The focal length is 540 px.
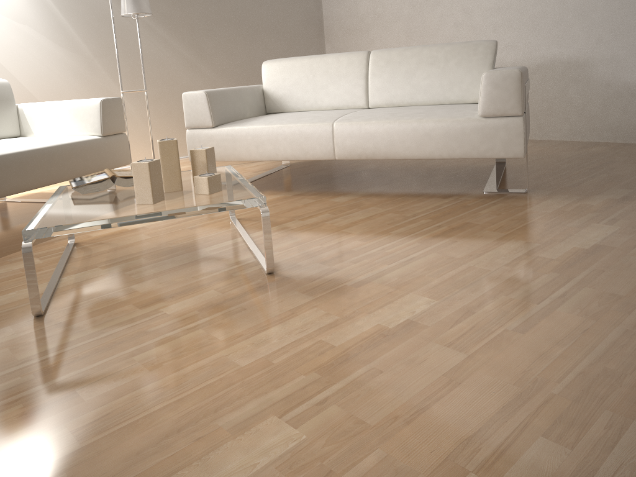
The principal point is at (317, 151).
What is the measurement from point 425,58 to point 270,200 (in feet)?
3.96

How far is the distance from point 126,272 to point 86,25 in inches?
109

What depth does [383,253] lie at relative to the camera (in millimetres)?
1849

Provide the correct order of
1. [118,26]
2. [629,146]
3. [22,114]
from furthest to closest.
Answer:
1. [118,26]
2. [629,146]
3. [22,114]

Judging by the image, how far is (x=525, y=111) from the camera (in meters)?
2.55

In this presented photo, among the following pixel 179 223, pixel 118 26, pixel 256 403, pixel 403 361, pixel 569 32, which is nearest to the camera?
pixel 256 403

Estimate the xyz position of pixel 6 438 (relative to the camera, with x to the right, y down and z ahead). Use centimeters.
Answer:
(-57, 53, 100)

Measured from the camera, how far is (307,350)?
124cm

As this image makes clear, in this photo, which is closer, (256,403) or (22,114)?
(256,403)

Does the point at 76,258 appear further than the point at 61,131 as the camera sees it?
No

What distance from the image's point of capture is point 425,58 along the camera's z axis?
3110 mm

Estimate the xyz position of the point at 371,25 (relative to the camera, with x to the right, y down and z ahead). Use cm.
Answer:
(51, -120, 519)

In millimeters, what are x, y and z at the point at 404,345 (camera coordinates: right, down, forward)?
(194, 438, 1227)

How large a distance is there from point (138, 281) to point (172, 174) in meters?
0.38

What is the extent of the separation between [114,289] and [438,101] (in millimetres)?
2027

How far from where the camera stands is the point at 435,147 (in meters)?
2.51

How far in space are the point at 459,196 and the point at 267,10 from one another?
3.23 metres

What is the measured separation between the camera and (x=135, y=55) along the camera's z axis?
4.30 m

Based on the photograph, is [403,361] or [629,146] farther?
[629,146]

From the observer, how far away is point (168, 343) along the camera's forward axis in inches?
52.0

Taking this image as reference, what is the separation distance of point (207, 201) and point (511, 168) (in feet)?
6.72

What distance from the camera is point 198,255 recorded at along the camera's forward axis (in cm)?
198

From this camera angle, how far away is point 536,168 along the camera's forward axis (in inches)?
121
